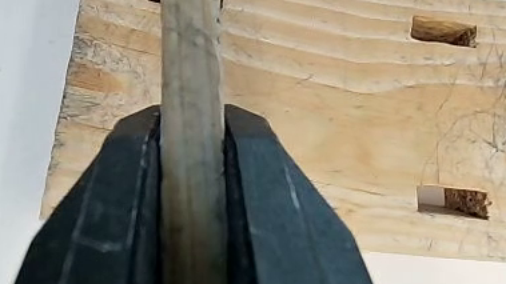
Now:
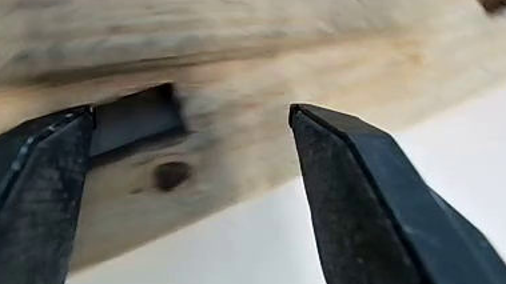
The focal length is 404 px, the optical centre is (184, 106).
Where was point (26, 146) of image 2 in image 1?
on the gripper
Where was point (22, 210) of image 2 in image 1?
on the gripper
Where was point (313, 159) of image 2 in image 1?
on the gripper
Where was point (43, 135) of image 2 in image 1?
on the gripper
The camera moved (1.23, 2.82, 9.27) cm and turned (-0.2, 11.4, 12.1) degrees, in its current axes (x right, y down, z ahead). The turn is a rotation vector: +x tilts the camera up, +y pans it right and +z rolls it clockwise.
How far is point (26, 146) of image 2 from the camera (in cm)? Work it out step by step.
In image 1: it moves with the camera, so can't triangulate
Depth by eye ≈ 6.9 cm
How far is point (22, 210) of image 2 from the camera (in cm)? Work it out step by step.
In image 1: it moves with the camera, so can't triangulate
Depth by eye ≈ 6.3 cm
